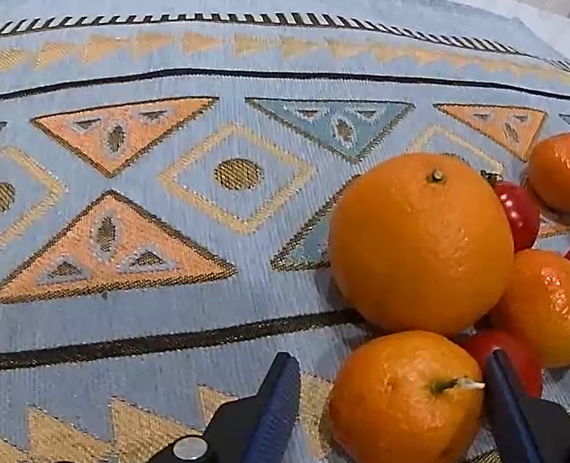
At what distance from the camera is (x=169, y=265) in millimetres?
150

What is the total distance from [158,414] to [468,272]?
0.096 metres

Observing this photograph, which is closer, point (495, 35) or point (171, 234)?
point (171, 234)

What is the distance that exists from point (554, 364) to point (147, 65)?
221 mm

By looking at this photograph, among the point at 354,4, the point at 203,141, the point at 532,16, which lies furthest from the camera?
the point at 532,16

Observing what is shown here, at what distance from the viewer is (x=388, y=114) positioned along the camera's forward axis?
0.219 metres

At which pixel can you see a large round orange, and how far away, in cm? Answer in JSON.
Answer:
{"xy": [419, 243], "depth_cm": 11.5}

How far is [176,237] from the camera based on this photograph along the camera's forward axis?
0.516 feet

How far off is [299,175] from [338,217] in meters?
0.054

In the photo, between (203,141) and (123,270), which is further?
(203,141)

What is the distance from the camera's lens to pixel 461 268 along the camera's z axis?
4.54 inches

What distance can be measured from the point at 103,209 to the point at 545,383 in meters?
0.174

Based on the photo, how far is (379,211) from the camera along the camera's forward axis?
0.121 metres

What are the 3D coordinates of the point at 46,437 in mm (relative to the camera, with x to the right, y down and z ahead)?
(-72, 56, 108)

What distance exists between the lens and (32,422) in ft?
0.362

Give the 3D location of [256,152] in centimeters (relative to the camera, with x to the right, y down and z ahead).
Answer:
(-1.2, -3.3, 18.8)

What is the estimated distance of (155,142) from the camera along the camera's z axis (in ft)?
0.597

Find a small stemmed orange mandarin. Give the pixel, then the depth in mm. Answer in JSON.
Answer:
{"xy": [407, 403], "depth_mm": 97}

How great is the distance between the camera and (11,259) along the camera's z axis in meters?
0.141
